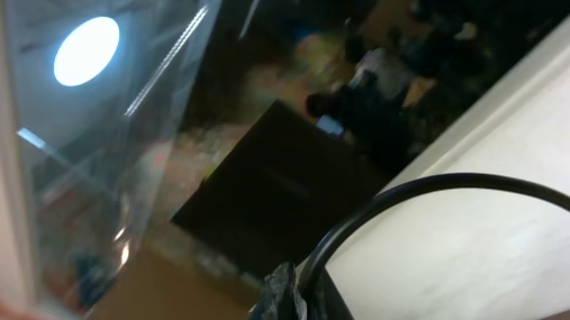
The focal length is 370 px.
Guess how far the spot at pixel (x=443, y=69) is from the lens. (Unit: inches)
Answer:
75.3 inches
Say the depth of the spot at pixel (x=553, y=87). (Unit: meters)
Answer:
0.436 meters
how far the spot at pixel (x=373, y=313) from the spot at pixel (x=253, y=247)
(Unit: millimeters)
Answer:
474 millimeters
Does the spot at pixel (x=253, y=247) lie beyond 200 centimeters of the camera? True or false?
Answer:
False
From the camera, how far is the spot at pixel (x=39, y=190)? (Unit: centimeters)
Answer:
154.1 centimeters
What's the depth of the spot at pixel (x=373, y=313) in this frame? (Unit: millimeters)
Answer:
880 millimeters
